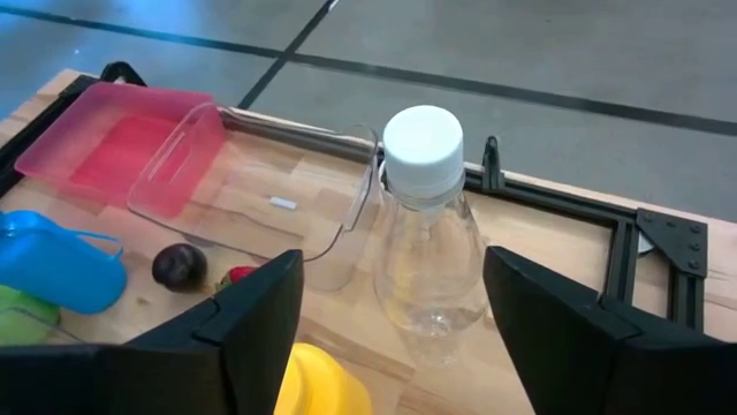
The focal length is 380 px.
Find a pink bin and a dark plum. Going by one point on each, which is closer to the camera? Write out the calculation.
Pink bin: at (128, 143), depth ≈ 62.0 cm
Dark plum: at (179, 265), depth ≈ 41.7 cm
Comparison: 41.7 < 62.0
Closer: dark plum
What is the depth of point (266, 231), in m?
0.481
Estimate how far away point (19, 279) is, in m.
0.367
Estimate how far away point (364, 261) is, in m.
0.436
